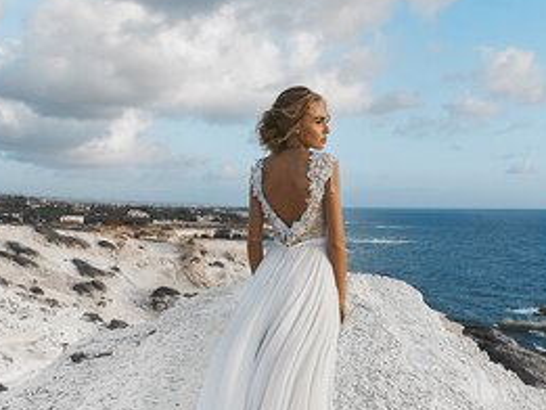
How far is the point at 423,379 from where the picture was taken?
31.2 feet

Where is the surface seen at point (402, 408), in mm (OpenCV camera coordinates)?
(1869, 2919, 7881)

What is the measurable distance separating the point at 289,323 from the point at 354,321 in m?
8.59

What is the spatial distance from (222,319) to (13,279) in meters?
17.1

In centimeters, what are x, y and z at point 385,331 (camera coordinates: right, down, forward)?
(246, 273, 1184)

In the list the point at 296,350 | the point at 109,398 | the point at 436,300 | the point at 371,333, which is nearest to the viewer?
the point at 296,350

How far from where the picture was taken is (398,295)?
693 inches

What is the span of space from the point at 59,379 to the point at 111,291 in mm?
18546

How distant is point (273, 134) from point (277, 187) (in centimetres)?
44

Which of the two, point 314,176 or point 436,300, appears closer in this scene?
point 314,176

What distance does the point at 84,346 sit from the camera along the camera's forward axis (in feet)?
50.4

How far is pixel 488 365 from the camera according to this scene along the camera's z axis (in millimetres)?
14197

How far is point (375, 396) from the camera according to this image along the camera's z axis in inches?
324

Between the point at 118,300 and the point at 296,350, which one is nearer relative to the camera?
the point at 296,350

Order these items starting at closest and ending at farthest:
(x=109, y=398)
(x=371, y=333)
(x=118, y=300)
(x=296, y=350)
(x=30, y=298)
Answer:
(x=296, y=350)
(x=109, y=398)
(x=371, y=333)
(x=30, y=298)
(x=118, y=300)

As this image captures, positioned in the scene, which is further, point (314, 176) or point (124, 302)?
point (124, 302)

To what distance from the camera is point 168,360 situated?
427 inches

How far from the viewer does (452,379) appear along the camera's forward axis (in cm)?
1017

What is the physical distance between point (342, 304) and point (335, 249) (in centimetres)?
50

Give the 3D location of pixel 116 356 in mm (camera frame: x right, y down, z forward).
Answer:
(-3549, 3462, 12761)

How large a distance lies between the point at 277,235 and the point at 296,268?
33 cm

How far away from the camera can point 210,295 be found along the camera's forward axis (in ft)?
52.8

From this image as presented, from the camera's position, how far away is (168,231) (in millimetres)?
62186
